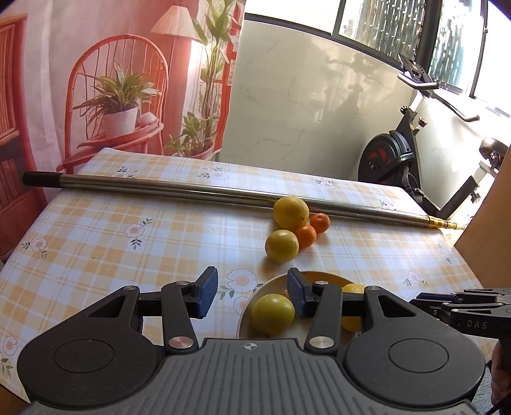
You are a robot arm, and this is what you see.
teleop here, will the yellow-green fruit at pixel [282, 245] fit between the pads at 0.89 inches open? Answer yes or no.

No.

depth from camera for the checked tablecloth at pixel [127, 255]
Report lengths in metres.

0.294

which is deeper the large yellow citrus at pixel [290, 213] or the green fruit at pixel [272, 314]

large yellow citrus

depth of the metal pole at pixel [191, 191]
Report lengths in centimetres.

40.6

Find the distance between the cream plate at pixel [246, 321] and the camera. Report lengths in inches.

9.0

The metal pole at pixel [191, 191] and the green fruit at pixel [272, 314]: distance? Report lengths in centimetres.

26.4

